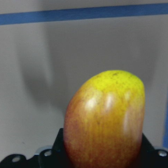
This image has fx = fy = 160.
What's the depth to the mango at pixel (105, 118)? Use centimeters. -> I'd estimate 11.5 centimeters.
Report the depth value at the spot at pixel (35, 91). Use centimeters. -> Depth: 18.4 centimeters.
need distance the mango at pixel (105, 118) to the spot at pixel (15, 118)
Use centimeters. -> It's about 12.5 centimeters.
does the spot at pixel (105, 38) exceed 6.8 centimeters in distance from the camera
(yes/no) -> yes
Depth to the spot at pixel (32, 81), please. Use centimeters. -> The camera is 18.0 centimeters from the spot at pixel (32, 81).
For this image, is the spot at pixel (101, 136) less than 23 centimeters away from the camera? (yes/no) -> yes
